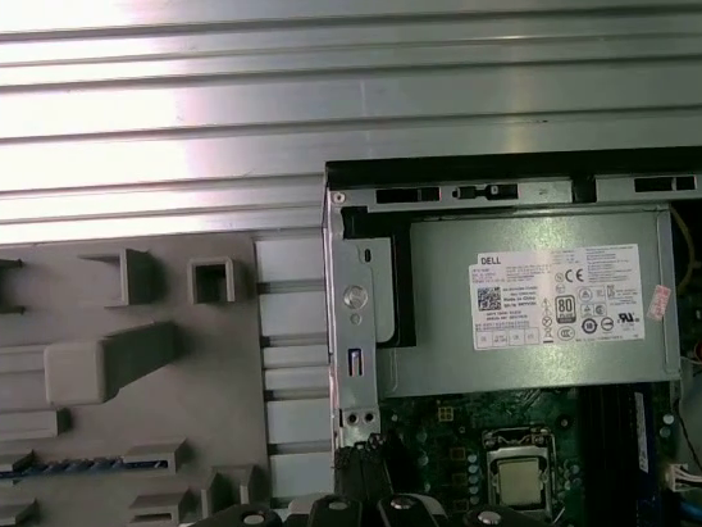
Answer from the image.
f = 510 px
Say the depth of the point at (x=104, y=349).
9.0 inches.

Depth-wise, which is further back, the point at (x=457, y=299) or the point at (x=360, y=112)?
The point at (x=360, y=112).

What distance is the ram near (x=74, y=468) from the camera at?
13.4 inches.

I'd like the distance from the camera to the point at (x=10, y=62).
14.6 inches.

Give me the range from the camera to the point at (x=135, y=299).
13.2 inches.

